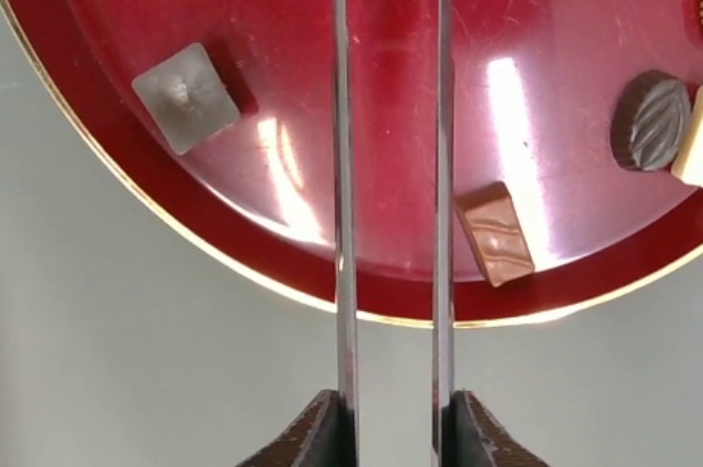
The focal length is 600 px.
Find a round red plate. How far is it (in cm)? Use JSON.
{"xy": [555, 26], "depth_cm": 21.2}
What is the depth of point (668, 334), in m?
0.264
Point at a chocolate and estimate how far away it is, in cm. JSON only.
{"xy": [653, 110], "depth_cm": 21.0}
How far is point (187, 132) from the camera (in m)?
0.204
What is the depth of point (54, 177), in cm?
22.6
